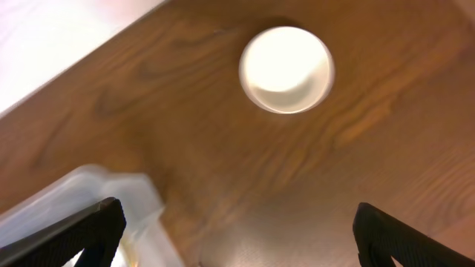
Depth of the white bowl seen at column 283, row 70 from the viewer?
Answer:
roughly 36.6 centimeters
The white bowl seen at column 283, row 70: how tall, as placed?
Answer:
roughly 4.3 centimeters
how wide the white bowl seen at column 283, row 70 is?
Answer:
roughly 12.7 centimeters
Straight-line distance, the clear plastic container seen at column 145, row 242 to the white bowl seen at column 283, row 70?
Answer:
roughly 33.8 centimeters
